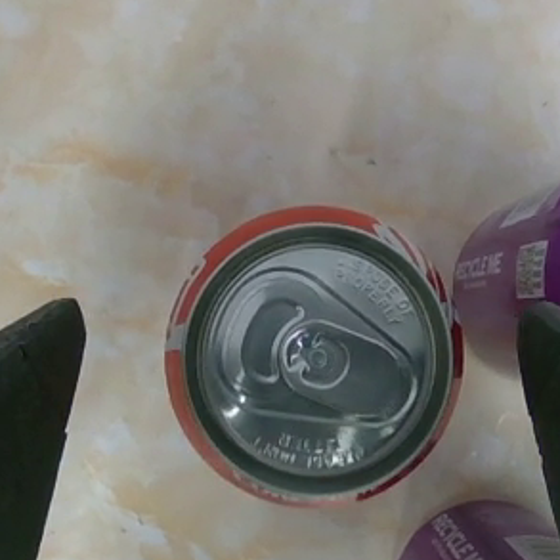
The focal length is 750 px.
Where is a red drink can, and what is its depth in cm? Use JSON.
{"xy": [314, 350], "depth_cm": 14.4}
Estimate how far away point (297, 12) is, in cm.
27.6
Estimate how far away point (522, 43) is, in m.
0.276
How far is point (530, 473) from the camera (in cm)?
25.7
